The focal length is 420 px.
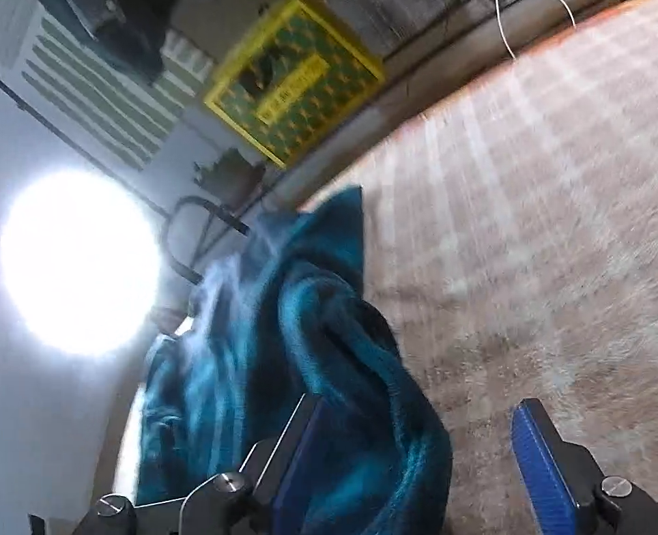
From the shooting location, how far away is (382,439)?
0.633 feet

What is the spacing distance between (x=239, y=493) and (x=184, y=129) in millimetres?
1195

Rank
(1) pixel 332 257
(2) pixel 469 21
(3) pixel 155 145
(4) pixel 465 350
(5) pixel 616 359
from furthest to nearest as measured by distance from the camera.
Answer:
(3) pixel 155 145 > (2) pixel 469 21 > (1) pixel 332 257 > (4) pixel 465 350 > (5) pixel 616 359

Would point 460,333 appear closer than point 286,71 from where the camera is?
Yes

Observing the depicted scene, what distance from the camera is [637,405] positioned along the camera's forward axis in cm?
12.4

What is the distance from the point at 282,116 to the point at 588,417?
3.105 feet

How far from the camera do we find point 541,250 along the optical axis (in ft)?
0.691

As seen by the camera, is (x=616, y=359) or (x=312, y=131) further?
(x=312, y=131)

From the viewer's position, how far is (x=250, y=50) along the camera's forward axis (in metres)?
0.850

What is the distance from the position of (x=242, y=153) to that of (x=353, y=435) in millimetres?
1099

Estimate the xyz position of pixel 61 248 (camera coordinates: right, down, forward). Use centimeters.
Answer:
(-57.6, -5.0, 76.6)

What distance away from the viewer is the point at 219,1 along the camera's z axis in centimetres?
95.0

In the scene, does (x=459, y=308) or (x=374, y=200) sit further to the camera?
(x=374, y=200)

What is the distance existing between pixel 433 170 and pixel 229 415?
277mm

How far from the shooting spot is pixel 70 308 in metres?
0.785

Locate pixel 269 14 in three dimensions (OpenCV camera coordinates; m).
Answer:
(-0.169, -0.600, 0.875)

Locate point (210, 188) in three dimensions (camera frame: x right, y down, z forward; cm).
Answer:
(-35.8, -23.5, 121.1)

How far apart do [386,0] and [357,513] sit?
0.751 meters

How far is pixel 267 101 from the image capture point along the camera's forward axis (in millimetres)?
934

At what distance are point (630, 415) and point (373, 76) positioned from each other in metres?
0.898

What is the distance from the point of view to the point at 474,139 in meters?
0.324

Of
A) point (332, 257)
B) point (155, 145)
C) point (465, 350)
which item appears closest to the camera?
point (465, 350)

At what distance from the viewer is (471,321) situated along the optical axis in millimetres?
215
